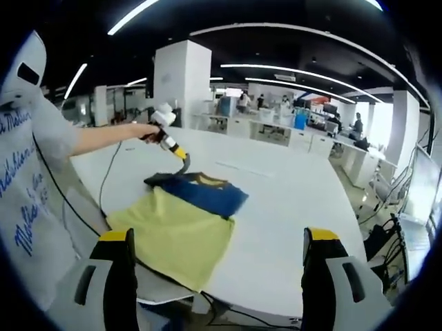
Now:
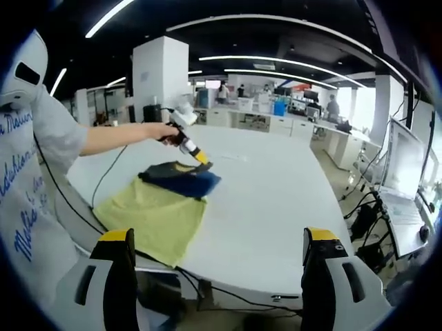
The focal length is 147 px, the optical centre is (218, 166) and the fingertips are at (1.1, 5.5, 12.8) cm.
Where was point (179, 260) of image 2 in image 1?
[205, 285]
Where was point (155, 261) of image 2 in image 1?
[179, 286]
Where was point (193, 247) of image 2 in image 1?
[220, 271]
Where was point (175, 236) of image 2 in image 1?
[201, 259]
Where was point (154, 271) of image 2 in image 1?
[178, 298]
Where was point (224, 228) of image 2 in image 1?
[253, 252]
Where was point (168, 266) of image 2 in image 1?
[193, 291]
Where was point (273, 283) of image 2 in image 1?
[295, 307]
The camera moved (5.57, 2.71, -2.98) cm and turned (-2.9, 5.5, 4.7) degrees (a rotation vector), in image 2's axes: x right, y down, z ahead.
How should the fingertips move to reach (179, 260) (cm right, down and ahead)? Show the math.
Same point in image 1: (205, 285)
Lens distortion: too large to triangulate
Estimated depth ≈ 26.8 cm
Right of the camera ≈ -8.6 cm
Down from the camera ≈ 20.9 cm
From the fingertips = (right, down, depth) - fingertips = (-8.6, 20.9, 26.8) - (1.1, 5.5, 12.8) = (-9.7, 15.4, 14.0) cm
Would closing now pinch that exact spot? no
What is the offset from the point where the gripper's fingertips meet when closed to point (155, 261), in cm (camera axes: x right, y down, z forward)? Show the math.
Same point in image 1: (179, 286)
Lens distortion: too large to triangulate
Estimated depth ≈ 25.5 cm
Right of the camera ≈ -14.1 cm
Down from the camera ≈ 21.5 cm
From the fingertips = (right, down, depth) - fingertips = (-14.1, 21.5, 25.5) - (1.1, 5.5, 12.8) = (-15.2, 16.0, 12.7) cm
Would closing now pinch that exact spot? no
